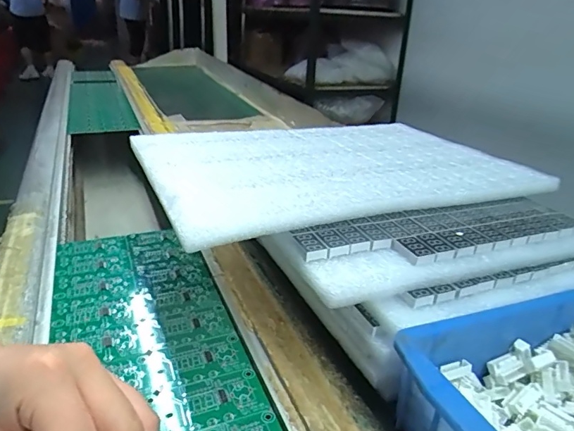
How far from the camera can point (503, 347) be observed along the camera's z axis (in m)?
0.27

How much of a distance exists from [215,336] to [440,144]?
295 mm

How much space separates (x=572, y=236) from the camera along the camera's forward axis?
307 millimetres

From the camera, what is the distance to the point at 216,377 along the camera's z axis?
295mm

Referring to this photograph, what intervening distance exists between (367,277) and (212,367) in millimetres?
127

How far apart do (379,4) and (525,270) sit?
2.53 metres

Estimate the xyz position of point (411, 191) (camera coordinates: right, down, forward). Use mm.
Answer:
(90, -17, 325)

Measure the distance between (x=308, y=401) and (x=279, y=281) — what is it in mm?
126

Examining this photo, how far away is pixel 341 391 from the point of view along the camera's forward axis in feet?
0.89

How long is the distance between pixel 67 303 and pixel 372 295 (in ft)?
0.82

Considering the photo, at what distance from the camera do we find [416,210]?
1.040 ft

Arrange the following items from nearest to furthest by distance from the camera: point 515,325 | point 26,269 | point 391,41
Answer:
point 515,325 < point 26,269 < point 391,41

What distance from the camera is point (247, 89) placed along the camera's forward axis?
1.18 metres

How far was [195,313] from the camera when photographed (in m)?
0.35

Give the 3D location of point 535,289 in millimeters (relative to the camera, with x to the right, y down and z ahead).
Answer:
(159, 47, 286)

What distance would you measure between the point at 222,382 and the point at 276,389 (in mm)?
37

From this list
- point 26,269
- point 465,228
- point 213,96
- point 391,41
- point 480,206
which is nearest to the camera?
point 465,228

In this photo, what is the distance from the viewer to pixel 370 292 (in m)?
0.24

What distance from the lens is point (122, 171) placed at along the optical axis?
94.0cm

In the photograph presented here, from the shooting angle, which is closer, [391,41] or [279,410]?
[279,410]

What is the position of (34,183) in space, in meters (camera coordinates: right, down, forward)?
(-0.309, -0.039, 0.550)

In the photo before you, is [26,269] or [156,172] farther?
[26,269]

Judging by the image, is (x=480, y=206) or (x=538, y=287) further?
(x=480, y=206)
